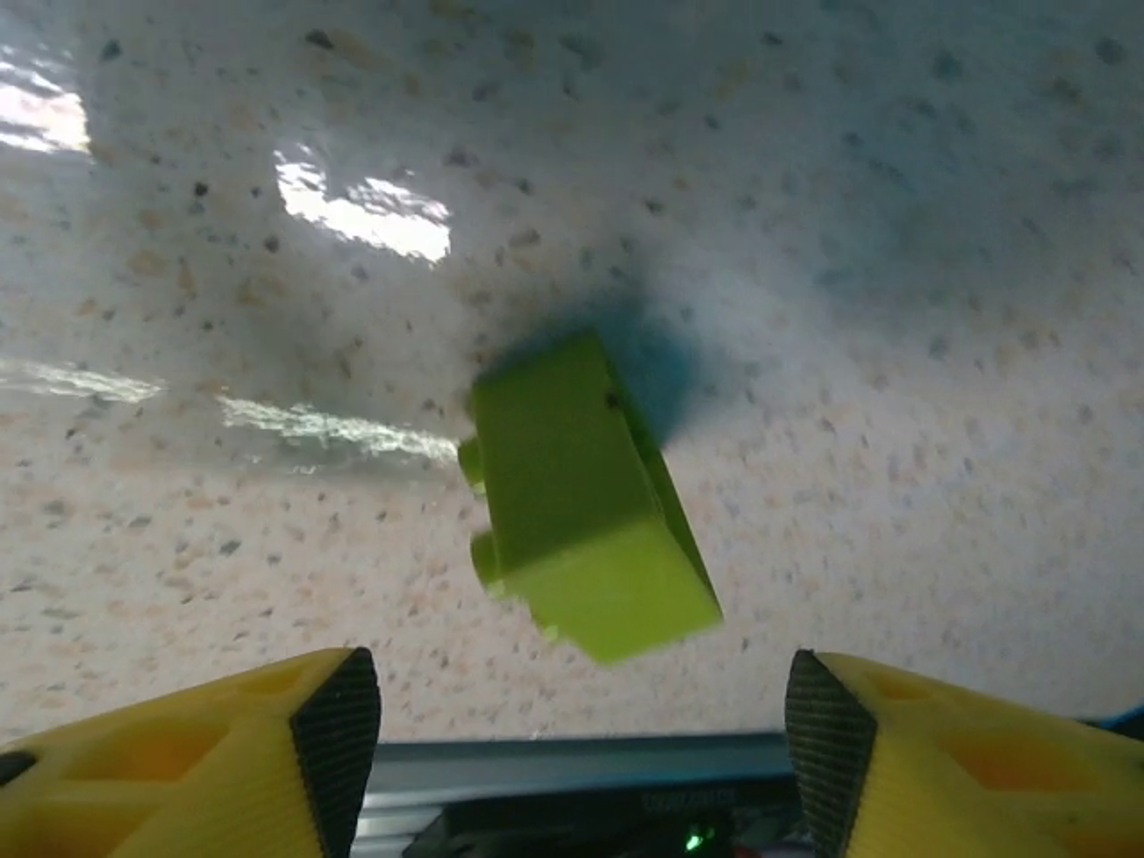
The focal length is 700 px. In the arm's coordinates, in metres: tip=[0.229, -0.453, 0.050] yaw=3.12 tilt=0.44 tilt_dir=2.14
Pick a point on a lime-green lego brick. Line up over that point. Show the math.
Lime-green lego brick: pixel (581, 519)
Where the gripper would land: (575, 662)
Error right in the picture ≈ 0.002 m
Error up in the picture ≈ 0.028 m
Picture right, in the arm's axes = (cos(yaw), sin(yaw)) = (cos(3.12), sin(3.12)) = (-1.000, 0.022)
Picture up, in the arm's axes = (-sin(yaw), cos(yaw)) = (-0.022, -1.000)
Move = error right × picture right + error up × picture up = 0.002 × (-1.000, 0.022) + 0.028 × (-0.022, -1.000) = (-0.003, -0.028) m
New position = tip + move = (0.229, -0.453) + (-0.003, -0.028) = (0.226, -0.481) m
Length of the move = √((-0.003)² + (-0.028)²) = 0.028 m
Lined up already (within 0.02 m)? 0.028 ≥ 0.02, so no
